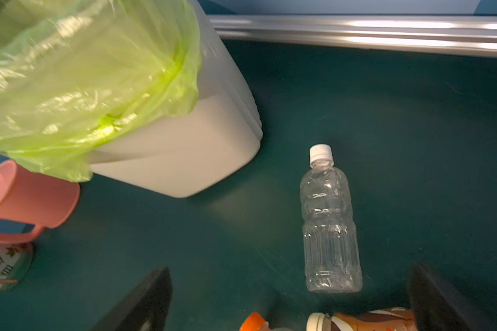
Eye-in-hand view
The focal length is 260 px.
Q1. After applying np.flipud to the image, which would appear lower, the white cap seen at (313, 329) or the white-capped bottle seen at (329, 230)? Format: JSON
A1. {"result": "the white-capped bottle"}

Q2. Cropping in from just one edge, from which edge, bottom or top, would the white cap seen at (313, 329) survive longer than the white-capped bottle seen at (329, 230)? Format: JSON
A2. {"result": "top"}

Q3. Would you need to add to the white-capped bottle seen at (329, 230)'s x-coordinate to reach the centre's x? Format: JSON
A3. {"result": "no"}

